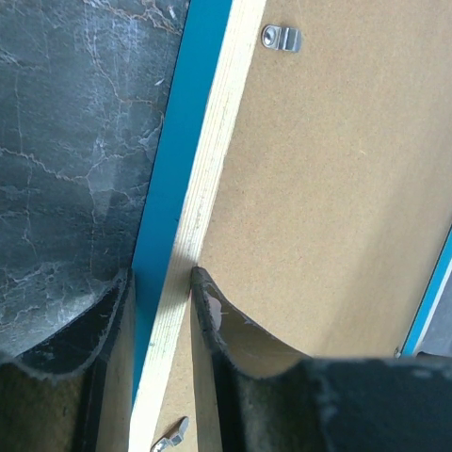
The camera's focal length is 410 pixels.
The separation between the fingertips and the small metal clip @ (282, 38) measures 9.9 centimeters.
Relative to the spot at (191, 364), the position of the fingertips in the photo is higher.
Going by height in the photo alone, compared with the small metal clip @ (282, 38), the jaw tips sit lower.
